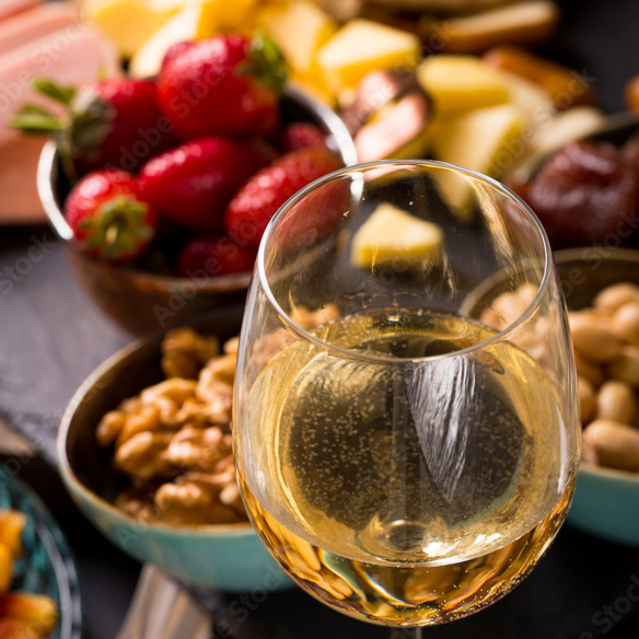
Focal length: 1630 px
The bowl of strawberries located at (179, 174) has a width of 9.1 cm.
The breadth of the metal bowl located at (160, 290) is about 9.6 cm.
The camera's distance to the teal ceramic bowl located at (101, 483) comes out to 46.8 cm.
